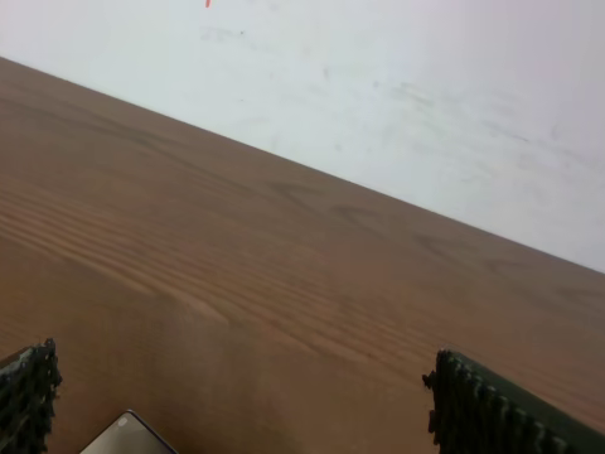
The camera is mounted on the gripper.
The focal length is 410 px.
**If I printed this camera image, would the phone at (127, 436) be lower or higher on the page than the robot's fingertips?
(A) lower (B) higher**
A

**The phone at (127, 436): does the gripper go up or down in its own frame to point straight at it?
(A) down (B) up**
A

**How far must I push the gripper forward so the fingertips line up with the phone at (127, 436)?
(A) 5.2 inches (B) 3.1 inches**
B

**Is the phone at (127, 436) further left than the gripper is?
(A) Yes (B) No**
A

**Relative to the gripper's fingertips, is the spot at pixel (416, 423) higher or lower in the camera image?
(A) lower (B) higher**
A

